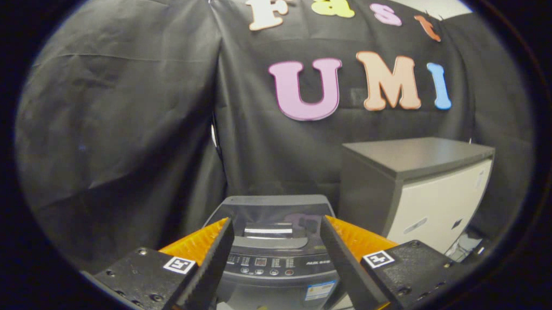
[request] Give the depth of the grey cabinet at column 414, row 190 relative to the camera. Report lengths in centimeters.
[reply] Maybe 24.7 centimeters.
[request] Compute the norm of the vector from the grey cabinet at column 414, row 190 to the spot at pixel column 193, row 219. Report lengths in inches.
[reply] It comes to 27.9 inches.
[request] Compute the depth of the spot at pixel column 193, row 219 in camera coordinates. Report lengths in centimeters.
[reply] The depth is 60.1 centimeters.
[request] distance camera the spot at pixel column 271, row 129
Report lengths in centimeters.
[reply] Estimated at 71.4 centimeters.
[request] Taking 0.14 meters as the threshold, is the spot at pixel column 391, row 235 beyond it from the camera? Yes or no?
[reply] yes
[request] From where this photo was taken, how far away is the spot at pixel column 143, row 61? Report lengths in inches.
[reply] 14.1 inches.
